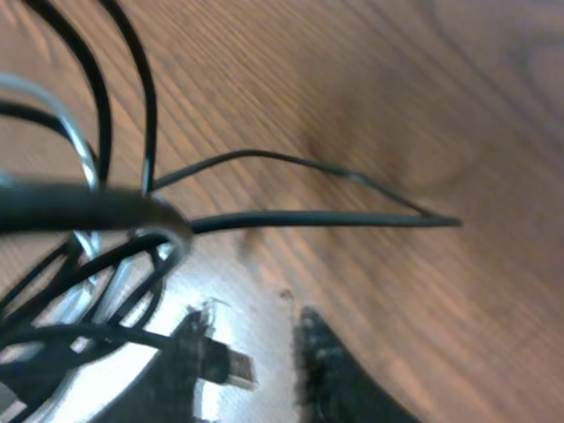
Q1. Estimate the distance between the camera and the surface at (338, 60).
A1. 297 millimetres

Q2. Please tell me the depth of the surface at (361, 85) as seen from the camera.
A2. 292 millimetres

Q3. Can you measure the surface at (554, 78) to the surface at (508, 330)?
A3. 172 millimetres

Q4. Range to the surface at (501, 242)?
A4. 264 millimetres

